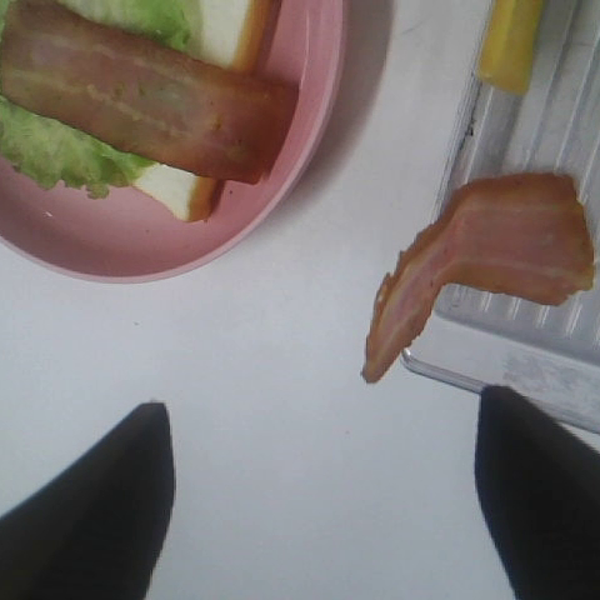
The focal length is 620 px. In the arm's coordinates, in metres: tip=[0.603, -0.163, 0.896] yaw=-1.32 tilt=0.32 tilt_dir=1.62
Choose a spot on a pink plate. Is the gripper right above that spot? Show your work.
Pink plate: pixel (121, 236)
Where the gripper would land: (377, 322)
Gap right in the picture ≈ -0.133 m
Gap up in the picture ≈ -0.003 m
Picture right, in the arm's axes = (cos(yaw), sin(yaw)) = (cos(-1.32), sin(-1.32)) = (0.248, -0.969)
Picture up, in the arm's axes = (-sin(yaw), cos(yaw)) = (0.969, 0.248)
Move = gap right · picture right + gap up · picture up = -0.133 · (0.248, -0.969) + (-0.003) · (0.969, 0.248) = (-0.036, 0.128) m
Target = tip + move = (0.603, -0.163) + (-0.036, 0.128) = (0.567, -0.035) m
Distance to move = √((-0.036)² + 0.128²) = 0.133 m
Lined up (within 0.02 m)? 0.133 ≥ 0.02, so no
